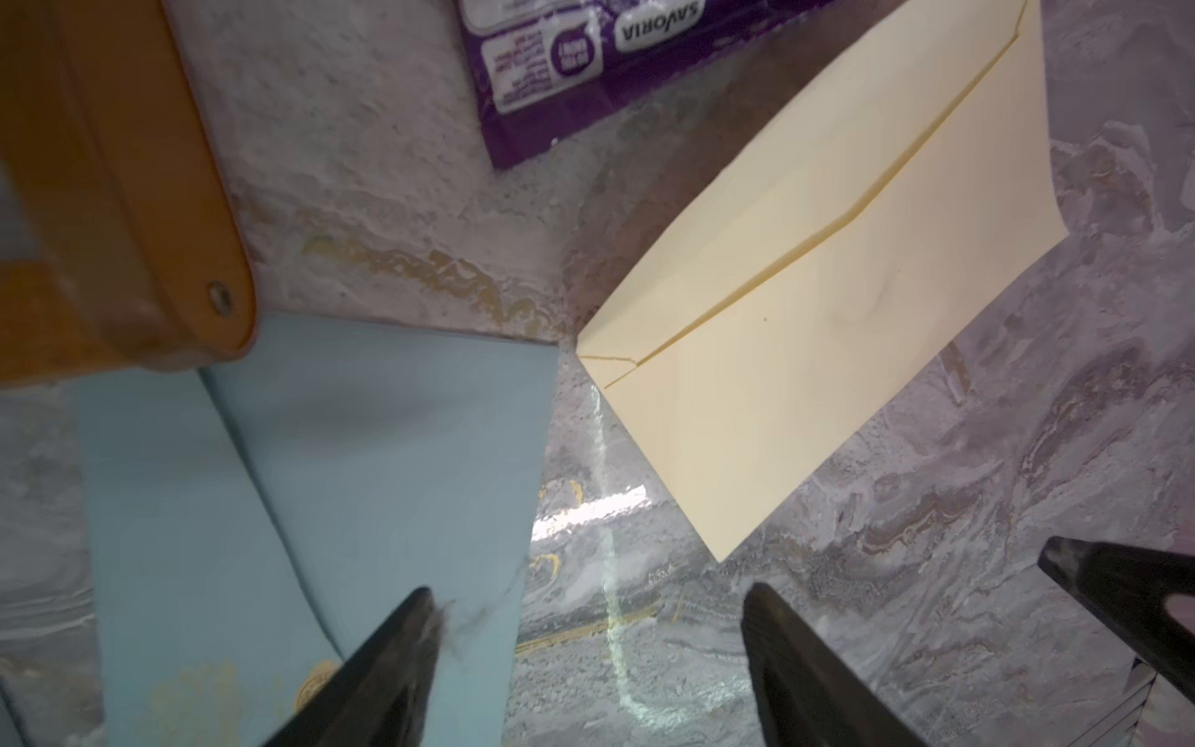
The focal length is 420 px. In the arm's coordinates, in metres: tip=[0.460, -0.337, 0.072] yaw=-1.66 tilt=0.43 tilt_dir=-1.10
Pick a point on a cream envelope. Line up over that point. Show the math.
Cream envelope: at (881, 208)
Spot straight below the gripper: (538, 490)
Offset right in the picture ≈ 0.136 m
Offset up in the picture ≈ 0.087 m
Picture right, in the arm's axes = (cos(yaw), sin(yaw)) = (cos(-1.66), sin(-1.66)) = (-0.089, -0.996)
Picture up, in the arm's axes = (-sin(yaw), cos(yaw)) = (0.996, -0.089)
Move = offset right × picture right + offset up × picture up = 0.136 × (-0.089, -0.996) + 0.087 × (0.996, -0.089) = (0.075, -0.143) m
Target = tip + move = (0.460, -0.337) + (0.075, -0.143) = (0.535, -0.480) m
Distance to move = √(0.075² + (-0.143)²) = 0.161 m
Lined up already (within 0.02 m)? 0.161 ≥ 0.02, so no
